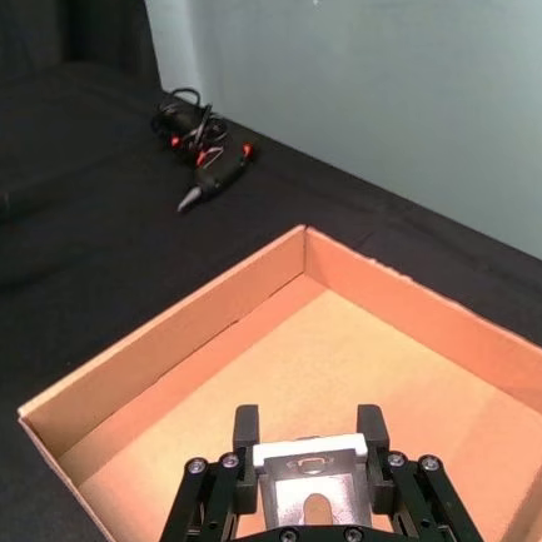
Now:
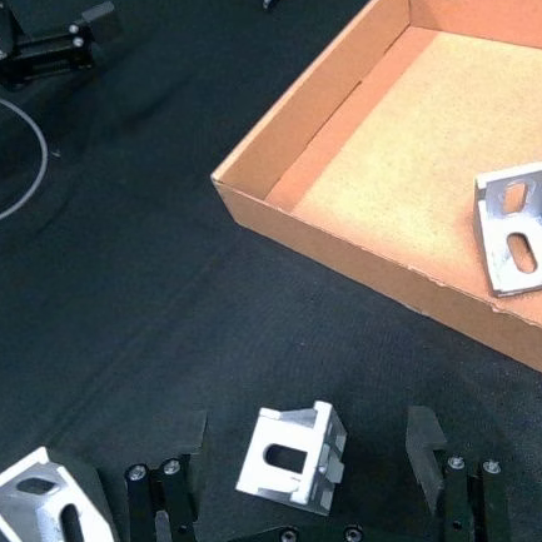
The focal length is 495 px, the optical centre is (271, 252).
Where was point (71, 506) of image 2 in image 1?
out of view
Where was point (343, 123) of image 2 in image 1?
[203, 364]
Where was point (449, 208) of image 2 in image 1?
hidden
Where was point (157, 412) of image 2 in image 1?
out of view
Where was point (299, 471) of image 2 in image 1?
out of view
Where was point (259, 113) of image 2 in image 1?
[127, 323]
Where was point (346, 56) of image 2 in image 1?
[222, 298]
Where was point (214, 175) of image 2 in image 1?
[21, 410]
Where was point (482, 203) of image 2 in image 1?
hidden
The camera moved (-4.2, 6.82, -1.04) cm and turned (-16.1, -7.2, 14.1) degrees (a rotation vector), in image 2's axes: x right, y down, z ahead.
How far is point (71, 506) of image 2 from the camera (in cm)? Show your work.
In image 1: out of view, so can't triangulate
Depth ≈ 22.2 cm
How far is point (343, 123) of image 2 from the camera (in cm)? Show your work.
In image 1: (203, 364)
Lens distortion: small
Corrected for the turn = (203, 364) rotated by (16.1, 7.2, -14.1) degrees = (278, 229)
Shift in y = 229 − 123 = 106 px
Pixels from centre = 229 − 252 = -23 px
Depth = (focal length × move down − pixels from centre × move ahead) / shift = (495 × 6.82 − (-23) × (-1.04)) / 106 = (3375.9 − 23.92) / 106 = 3351.98 / 106 = 31.6 cm
